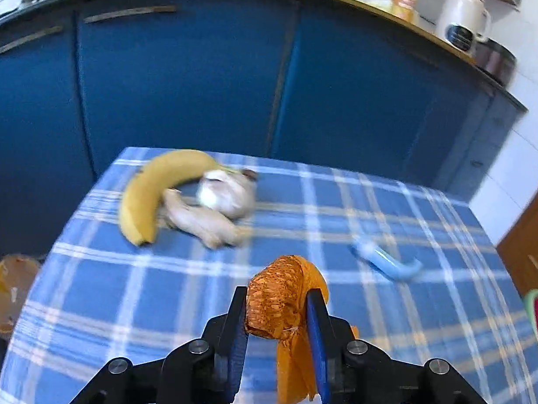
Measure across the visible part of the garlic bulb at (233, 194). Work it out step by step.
Physical size ≈ 5.5 cm
Edges: (197, 192), (254, 196)
Size in the image = √((254 - 197)² + (196 - 192)²) = 57 px
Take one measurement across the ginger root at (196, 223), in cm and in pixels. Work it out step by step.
Physical size ≈ 2.7 cm
Edges: (191, 233), (207, 208)
Size in the image = √((207 - 191)² + (233 - 208)²) = 30 px
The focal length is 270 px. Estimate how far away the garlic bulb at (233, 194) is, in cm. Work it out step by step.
Distance from the camera = focal length · physical size / size in the image = 270 · 5.5 / 57 = 26.1 cm
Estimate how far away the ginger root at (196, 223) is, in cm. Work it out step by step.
Distance from the camera = focal length · physical size / size in the image = 270 · 2.7 / 30 = 24.3 cm
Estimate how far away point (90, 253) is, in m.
0.199
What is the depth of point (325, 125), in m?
0.582
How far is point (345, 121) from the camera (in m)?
0.593
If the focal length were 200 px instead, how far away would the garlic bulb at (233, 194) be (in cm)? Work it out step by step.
Distance from the camera = focal length · physical size / size in the image = 200 · 5.5 / 57 = 19.3 cm
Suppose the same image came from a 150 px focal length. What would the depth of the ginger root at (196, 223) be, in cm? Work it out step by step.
Distance from the camera = focal length · physical size / size in the image = 150 · 2.7 / 30 = 13.5 cm
